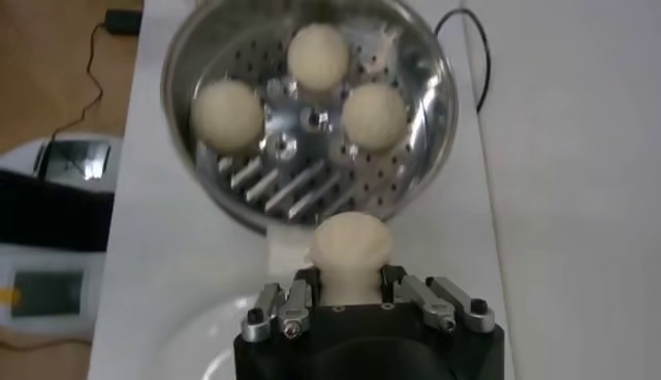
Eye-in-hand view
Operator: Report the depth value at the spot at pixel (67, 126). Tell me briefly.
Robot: The depth of the spot at pixel (67, 126) is 1.252 m.
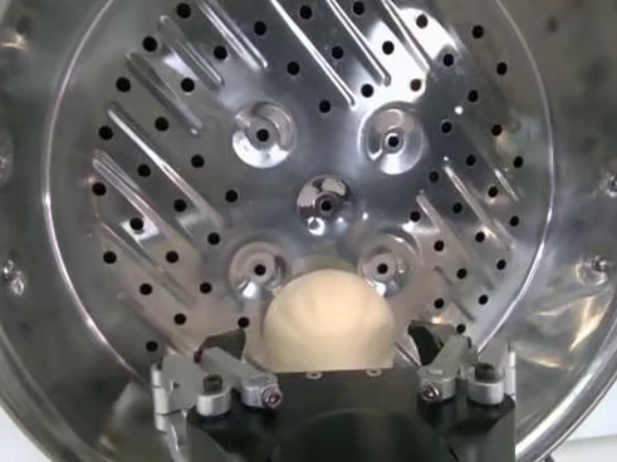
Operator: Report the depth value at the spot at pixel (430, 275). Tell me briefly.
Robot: The depth of the spot at pixel (430, 275) is 0.257 m.
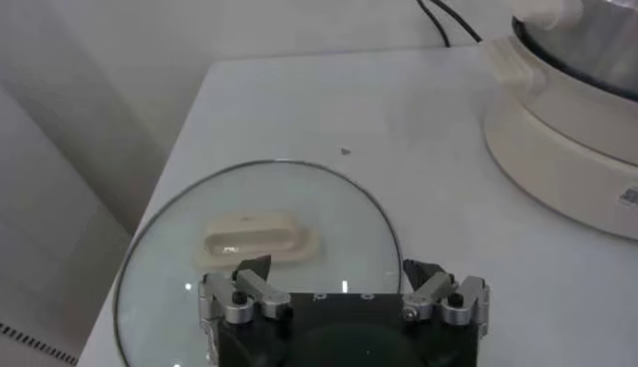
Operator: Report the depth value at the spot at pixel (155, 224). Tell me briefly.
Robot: The depth of the spot at pixel (155, 224) is 0.368 m.
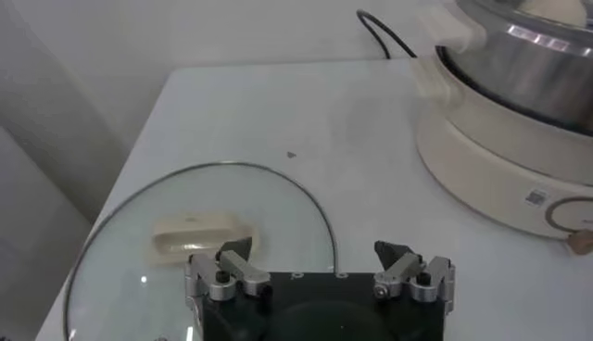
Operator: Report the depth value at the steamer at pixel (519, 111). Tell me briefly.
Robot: The depth of the steamer at pixel (519, 111) is 0.276 m.
